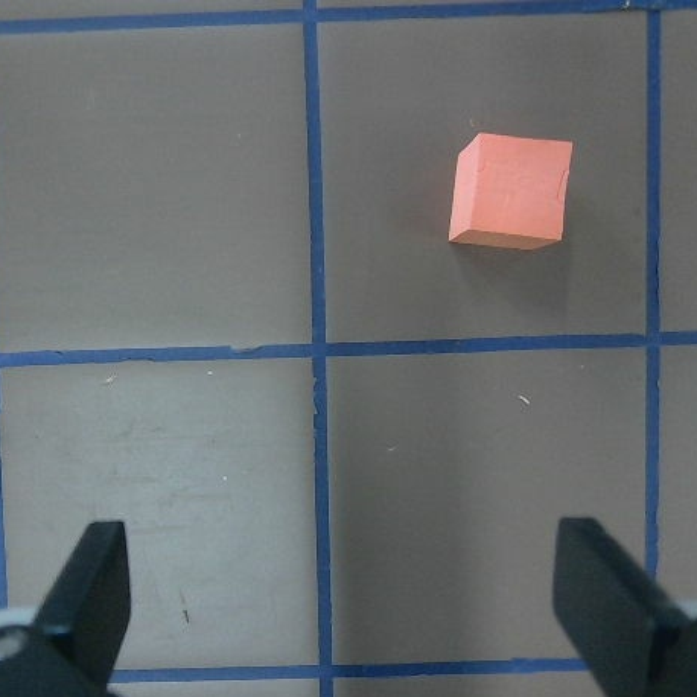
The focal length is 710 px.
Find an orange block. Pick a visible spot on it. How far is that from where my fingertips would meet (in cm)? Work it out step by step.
Where the fingertips would meet: pixel (340, 535), depth ≈ 15.9 cm
Orange block: pixel (512, 178), depth ≈ 44.8 cm
Forward = object depth - fingertip depth = 44.8 - 15.9 = 28.9 cm
Right of the fingertips ≈ 12.9 cm
Down from the fingertips ≈ -15.5 cm
Straight-line distance = √(forward² + right² + down²) = √(28.9² + 12.9² + (-15.5)²) = 35.2 cm
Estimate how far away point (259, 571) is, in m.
0.53
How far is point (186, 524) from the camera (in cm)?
52.6
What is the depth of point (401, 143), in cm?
50.9
